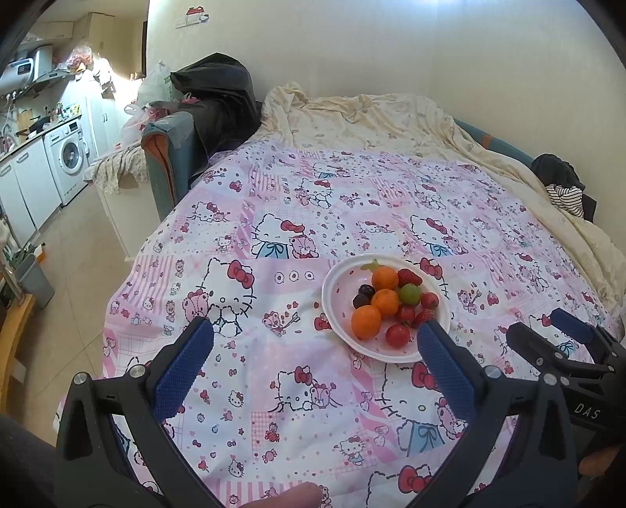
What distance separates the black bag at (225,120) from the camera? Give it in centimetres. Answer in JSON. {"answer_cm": 91.9}
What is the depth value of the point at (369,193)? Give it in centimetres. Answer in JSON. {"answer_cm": 59.5}
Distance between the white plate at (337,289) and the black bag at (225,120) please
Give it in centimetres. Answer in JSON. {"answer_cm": 96.0}
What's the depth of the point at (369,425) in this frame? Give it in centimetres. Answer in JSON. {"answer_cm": 20.3}
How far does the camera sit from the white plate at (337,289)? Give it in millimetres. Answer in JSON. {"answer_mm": 355}
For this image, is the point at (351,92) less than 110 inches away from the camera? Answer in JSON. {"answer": true}
